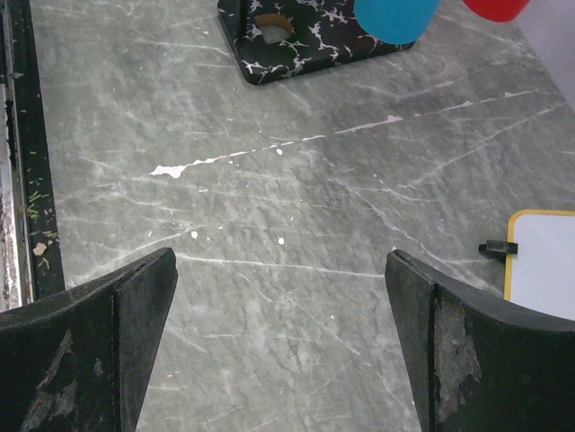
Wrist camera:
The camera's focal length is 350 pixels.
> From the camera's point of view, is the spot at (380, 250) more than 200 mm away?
yes
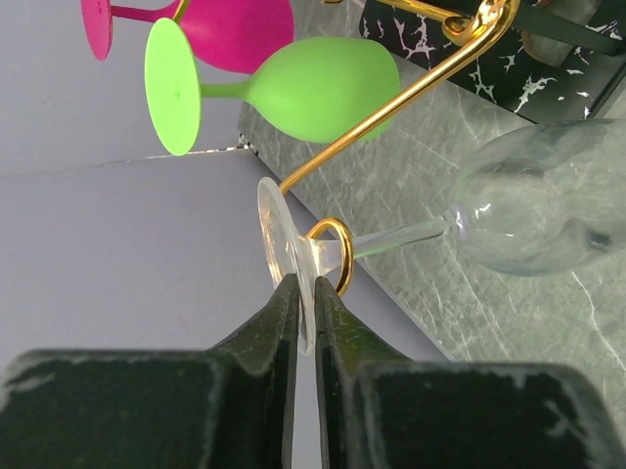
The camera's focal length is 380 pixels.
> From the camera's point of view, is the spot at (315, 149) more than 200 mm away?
yes
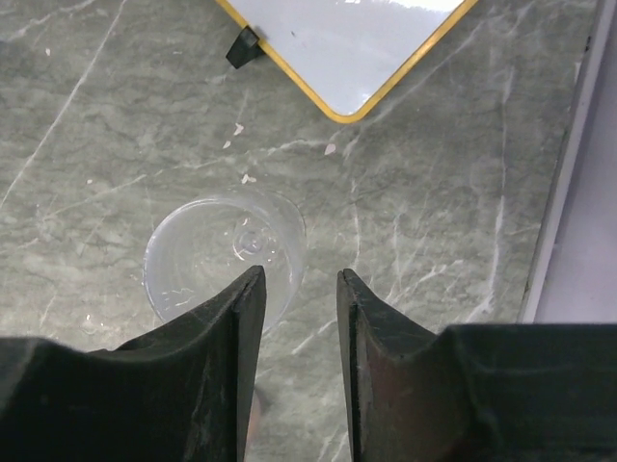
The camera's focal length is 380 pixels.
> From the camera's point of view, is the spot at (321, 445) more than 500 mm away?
no
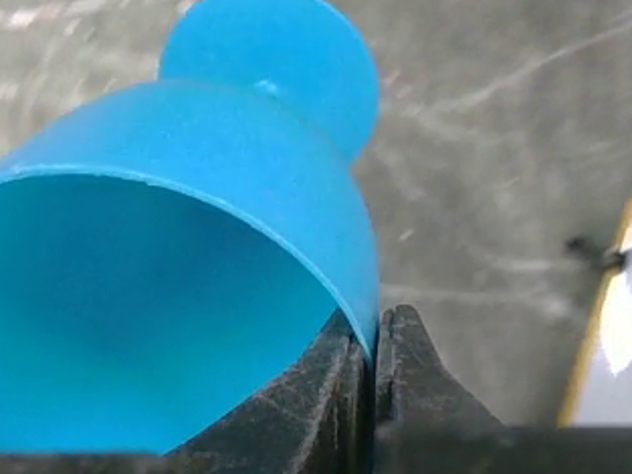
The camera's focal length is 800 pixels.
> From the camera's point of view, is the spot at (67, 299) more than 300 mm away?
no
